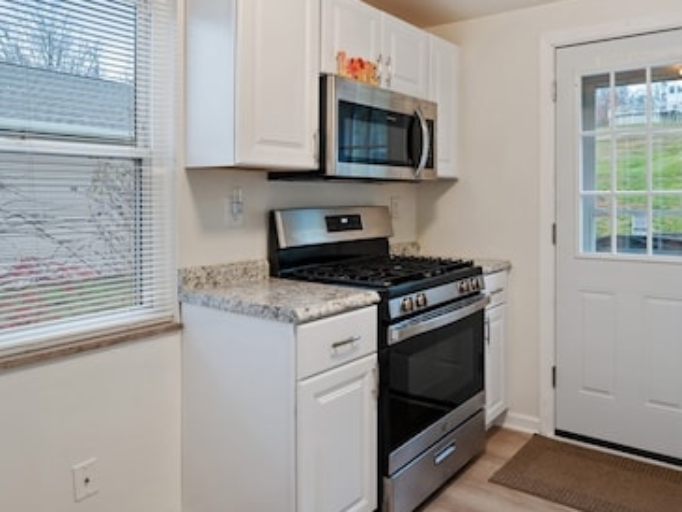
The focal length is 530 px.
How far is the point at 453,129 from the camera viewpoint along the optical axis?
9.43 feet

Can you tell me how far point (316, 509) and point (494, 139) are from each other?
1968 millimetres

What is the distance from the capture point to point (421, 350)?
215 centimetres

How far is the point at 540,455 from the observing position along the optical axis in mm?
2553

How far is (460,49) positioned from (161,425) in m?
2.34

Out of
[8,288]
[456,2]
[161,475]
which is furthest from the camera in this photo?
[456,2]

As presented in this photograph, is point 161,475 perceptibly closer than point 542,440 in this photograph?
Yes

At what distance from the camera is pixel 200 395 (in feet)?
6.96

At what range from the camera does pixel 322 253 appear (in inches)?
102

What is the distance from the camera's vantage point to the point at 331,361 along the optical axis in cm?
183

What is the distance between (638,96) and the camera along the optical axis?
228 cm

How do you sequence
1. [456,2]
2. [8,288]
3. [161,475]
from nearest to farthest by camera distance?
[8,288] < [161,475] < [456,2]

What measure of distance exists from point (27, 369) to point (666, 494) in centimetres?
239

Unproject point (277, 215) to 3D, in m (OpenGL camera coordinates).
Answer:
(-0.26, 0.19, -2.43)

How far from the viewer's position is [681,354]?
7.42ft

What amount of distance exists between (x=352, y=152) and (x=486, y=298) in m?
0.97

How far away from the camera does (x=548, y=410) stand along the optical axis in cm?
273

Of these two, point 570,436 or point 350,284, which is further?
point 570,436

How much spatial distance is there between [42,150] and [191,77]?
0.54m

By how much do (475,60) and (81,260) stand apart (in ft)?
7.03

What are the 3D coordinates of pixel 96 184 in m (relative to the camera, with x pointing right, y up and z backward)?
(-0.81, 0.26, -2.00)

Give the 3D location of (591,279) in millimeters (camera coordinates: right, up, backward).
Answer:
(1260, -121, -2517)

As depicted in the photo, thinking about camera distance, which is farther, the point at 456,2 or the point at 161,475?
the point at 456,2
